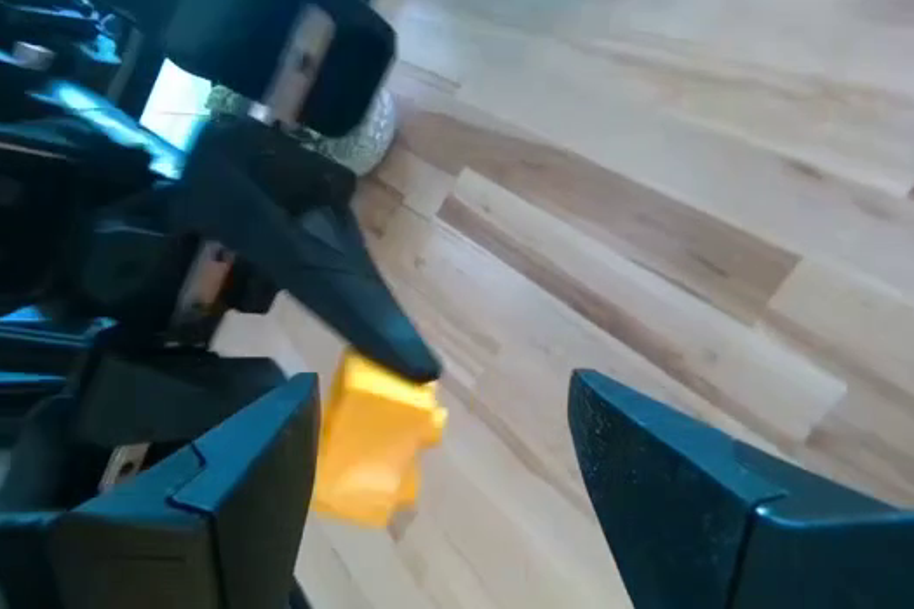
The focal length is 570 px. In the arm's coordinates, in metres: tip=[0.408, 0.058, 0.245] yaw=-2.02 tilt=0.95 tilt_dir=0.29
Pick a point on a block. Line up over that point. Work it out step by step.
Block: pixel (373, 439)
Spot straight below the gripper: (753, 437)
Offset right in the image ≈ -0.027 m
Offset up in the image ≈ -0.008 m
Image right, in the arm's axes = (cos(yaw), sin(yaw)) = (cos(-2.02), sin(-2.02)) = (-0.434, -0.901)
Image up, in the arm's axes = (-sin(yaw), cos(yaw)) = (0.901, -0.434)
Move = offset right × image right + offset up × image up = -0.027 × (-0.434, -0.901) + (-0.008) × (0.901, -0.434) = (0.005, 0.028) m
New position = tip + move = (0.408, 0.058) + (0.005, 0.028) = (0.413, 0.086) m
Length of the move = √(0.005² + 0.028²) = 0.028 m
Lined up before the move (within 0.02 m)? 0.028 ≥ 0.02, so no
